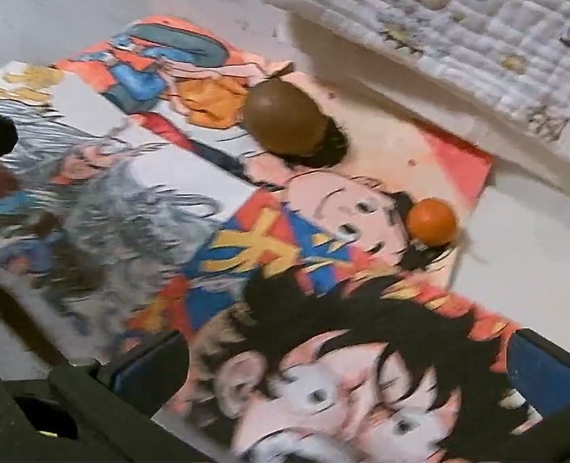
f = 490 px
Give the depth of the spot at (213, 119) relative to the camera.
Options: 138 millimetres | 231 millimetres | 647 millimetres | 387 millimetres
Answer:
387 millimetres
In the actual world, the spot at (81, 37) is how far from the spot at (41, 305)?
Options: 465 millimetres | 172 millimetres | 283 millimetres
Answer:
465 millimetres
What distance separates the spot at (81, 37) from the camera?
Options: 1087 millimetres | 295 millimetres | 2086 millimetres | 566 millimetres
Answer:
566 millimetres
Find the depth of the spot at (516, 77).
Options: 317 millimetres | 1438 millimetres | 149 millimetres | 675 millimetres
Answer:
317 millimetres
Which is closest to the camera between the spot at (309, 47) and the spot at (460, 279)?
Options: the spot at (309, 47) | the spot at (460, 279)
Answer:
the spot at (460, 279)
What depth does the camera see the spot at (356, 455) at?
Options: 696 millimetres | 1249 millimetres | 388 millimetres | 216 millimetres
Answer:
216 millimetres
